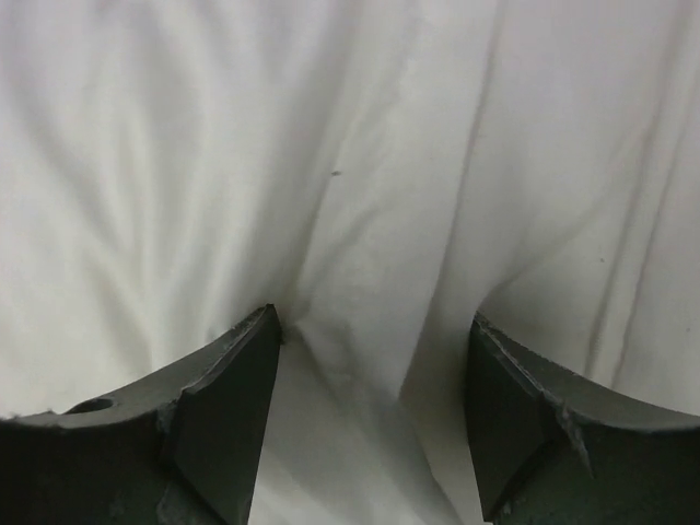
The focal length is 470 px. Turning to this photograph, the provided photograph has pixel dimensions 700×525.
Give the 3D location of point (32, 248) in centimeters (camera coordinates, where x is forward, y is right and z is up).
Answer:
(16.7, -11.0, 0.5)

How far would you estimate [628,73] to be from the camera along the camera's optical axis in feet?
0.45

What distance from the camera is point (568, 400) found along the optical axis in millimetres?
75

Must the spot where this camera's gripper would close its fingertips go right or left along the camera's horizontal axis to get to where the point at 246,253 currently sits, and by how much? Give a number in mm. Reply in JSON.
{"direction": "left", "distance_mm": 37}

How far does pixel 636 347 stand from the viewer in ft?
0.47

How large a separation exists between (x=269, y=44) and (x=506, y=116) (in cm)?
7.7

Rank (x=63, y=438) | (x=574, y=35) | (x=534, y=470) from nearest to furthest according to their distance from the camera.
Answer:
1. (x=63, y=438)
2. (x=534, y=470)
3. (x=574, y=35)

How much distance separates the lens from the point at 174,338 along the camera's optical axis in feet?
0.51

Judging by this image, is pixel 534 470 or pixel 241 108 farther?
pixel 241 108

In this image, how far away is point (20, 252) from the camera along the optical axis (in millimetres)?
168

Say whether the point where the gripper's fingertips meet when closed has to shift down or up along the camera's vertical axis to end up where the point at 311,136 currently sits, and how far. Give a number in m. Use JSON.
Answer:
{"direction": "up", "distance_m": 0.057}

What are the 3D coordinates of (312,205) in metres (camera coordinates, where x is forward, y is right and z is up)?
(0.152, -0.012, 0.018)

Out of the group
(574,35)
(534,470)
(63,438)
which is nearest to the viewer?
(63,438)

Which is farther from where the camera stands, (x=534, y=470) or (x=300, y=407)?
(x=300, y=407)

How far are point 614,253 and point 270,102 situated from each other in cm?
11.6

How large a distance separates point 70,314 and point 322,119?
0.355 ft

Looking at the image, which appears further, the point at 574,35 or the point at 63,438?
the point at 574,35

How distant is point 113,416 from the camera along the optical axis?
0.07 meters

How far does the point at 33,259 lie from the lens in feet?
0.55

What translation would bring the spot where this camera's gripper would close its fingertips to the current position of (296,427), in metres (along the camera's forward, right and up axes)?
(0.003, -0.021, -0.036)

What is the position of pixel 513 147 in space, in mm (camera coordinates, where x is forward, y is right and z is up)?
(142, 50, 35)

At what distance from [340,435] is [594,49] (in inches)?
5.62

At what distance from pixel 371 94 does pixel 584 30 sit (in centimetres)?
6.6

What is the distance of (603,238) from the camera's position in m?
0.14

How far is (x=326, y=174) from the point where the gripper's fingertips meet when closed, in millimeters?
47

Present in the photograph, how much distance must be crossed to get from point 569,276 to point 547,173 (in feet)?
0.11

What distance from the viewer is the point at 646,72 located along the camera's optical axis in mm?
136
